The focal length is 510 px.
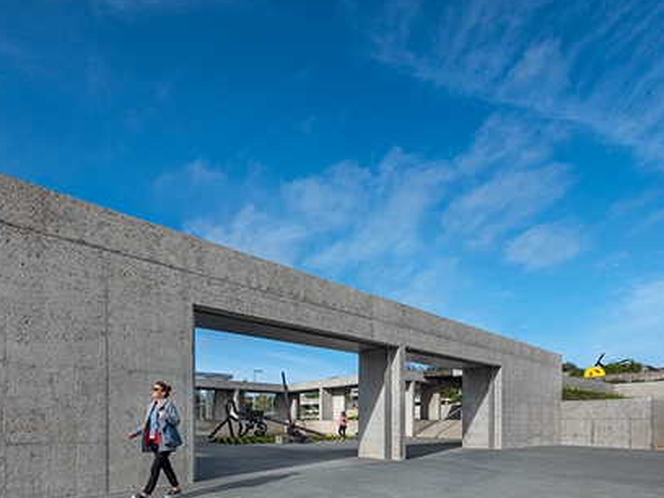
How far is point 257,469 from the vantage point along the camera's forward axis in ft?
35.2

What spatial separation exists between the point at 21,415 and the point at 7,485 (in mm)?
918

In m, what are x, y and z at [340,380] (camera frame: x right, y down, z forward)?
(0.60, 9.42, 35.93)

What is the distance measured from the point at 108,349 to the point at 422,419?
31.1 meters

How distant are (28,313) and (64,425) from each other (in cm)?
174

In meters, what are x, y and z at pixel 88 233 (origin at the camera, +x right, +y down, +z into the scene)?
(-3.88, -0.24, 7.79)

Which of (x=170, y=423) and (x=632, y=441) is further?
(x=632, y=441)

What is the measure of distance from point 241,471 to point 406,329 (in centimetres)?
659

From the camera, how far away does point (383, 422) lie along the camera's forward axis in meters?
14.0

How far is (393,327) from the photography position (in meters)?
14.5

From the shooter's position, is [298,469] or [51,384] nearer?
[51,384]

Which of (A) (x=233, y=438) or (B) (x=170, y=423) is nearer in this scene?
(B) (x=170, y=423)

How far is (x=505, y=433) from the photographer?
19338 mm

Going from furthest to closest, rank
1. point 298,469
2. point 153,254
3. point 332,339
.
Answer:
1. point 332,339
2. point 298,469
3. point 153,254

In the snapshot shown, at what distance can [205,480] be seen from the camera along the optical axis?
8.92 meters

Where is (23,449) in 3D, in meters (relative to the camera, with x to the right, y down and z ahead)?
(-4.29, 2.80, 6.61)

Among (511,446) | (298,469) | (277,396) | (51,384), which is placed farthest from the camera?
(277,396)

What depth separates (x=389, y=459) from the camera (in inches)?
536

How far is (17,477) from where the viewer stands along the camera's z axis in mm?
6513

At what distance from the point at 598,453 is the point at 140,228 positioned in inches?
701

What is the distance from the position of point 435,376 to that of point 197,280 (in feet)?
78.1

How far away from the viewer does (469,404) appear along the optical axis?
19.9 m

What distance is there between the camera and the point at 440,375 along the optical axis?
1183 inches
